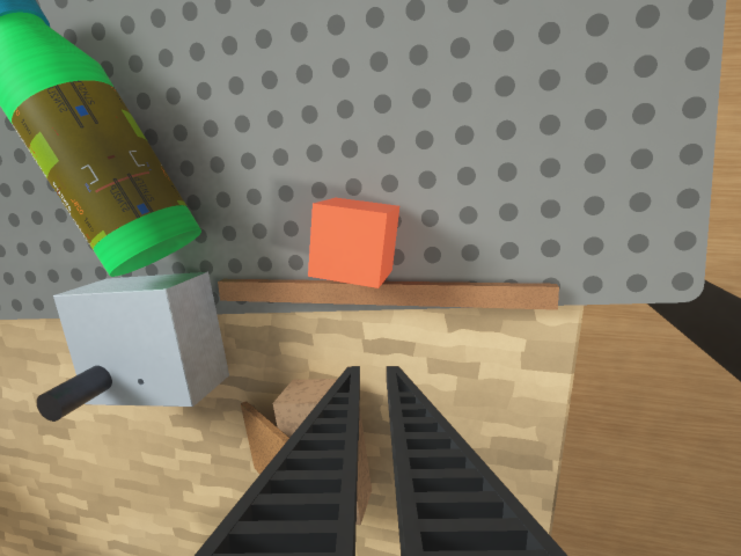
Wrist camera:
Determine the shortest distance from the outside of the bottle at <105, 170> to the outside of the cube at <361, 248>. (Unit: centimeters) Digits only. 7
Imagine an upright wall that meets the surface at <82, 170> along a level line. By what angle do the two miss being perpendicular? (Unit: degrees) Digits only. 19
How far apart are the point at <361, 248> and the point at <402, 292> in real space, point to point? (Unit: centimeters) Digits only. 4
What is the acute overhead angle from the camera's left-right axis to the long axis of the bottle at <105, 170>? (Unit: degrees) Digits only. 60
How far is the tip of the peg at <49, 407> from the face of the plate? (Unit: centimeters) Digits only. 3
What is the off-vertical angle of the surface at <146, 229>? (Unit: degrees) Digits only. 48
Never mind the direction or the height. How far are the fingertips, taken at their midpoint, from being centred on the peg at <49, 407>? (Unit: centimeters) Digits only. 19
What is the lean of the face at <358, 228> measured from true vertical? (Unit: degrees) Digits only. 90
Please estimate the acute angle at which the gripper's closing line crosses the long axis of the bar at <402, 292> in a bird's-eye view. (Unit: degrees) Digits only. 2
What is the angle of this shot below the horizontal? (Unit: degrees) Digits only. 70
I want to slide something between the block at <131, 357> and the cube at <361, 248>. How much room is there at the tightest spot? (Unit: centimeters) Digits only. 8
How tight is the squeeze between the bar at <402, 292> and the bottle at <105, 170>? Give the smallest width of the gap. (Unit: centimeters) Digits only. 3
